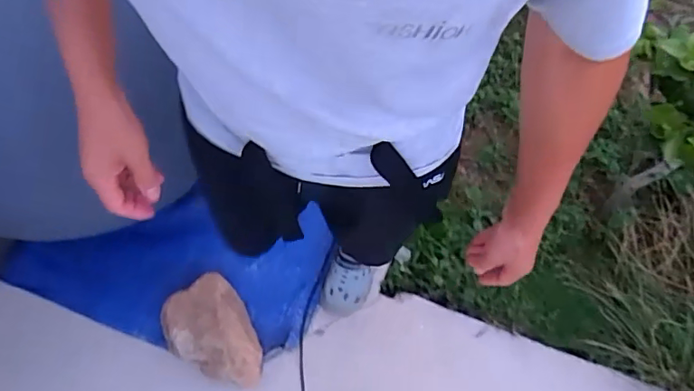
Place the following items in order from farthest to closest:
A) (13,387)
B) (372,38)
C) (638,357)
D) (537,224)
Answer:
(13,387), (638,357), (537,224), (372,38)

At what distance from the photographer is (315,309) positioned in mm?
1298

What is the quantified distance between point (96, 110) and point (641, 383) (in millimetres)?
1223

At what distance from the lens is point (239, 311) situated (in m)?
1.26

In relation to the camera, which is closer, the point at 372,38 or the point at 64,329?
the point at 372,38

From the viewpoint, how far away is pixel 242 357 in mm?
1180

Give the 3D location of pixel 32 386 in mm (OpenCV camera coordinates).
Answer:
(-772, 467, 1315)

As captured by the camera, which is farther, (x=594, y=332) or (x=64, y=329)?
(x=64, y=329)

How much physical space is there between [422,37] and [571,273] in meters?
1.19

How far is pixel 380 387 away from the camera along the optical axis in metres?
1.27

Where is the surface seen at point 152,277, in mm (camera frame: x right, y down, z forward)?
(-479, 201, 1315)

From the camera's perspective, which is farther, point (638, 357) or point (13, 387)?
point (13, 387)

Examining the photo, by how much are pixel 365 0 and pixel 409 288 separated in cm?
113.9

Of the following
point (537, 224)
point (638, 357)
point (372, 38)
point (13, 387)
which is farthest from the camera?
point (13, 387)

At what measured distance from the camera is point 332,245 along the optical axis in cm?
136.3

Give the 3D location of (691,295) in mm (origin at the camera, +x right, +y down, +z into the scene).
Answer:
(776, 225, 1212)

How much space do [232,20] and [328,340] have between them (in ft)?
3.53

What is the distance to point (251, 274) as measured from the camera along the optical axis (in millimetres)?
1319

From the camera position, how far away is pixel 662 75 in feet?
1.88

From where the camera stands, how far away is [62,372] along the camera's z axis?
1345 mm

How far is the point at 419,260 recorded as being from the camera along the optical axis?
132.3cm

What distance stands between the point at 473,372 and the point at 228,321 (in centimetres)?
58.7

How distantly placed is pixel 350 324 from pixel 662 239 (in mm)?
766
